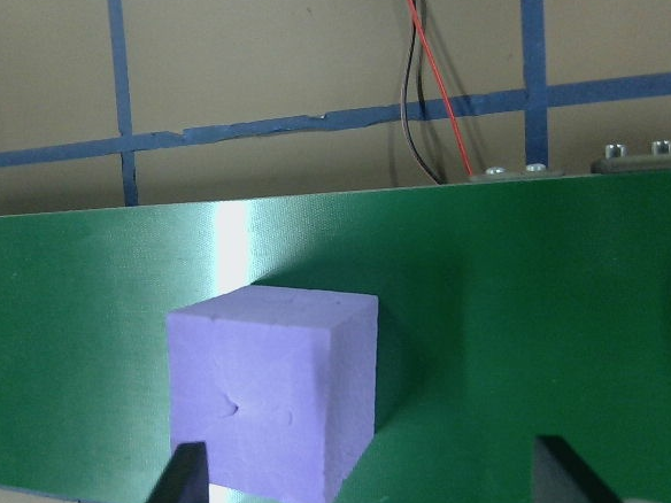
Q1. In this picture, how far from the camera is the purple block? Round it. Answer "None" if you can't see it.
A1. 17 cm.

Q2. Does the point at 494,145 sit beyond the 60 cm mark from the camera? Return a boolean.
A2. False

